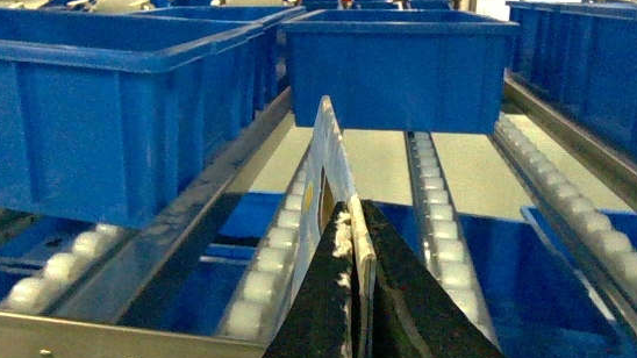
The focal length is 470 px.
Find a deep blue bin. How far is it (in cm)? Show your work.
Position in the image: (428, 83)
Opposite edges: (288, 65), (502, 73)
Apparent span = √((502 - 288)² + (73 - 65)²) = 214 px
True span ≈ 32.7 cm
Distance from the camera = focal length × true span / apparent span = 470 × 32.7 / 214 = 71.8 cm
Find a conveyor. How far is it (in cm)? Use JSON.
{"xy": [109, 313], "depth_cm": 31.8}
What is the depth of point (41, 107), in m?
0.424
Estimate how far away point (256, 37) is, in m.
0.693
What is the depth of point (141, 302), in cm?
33.6
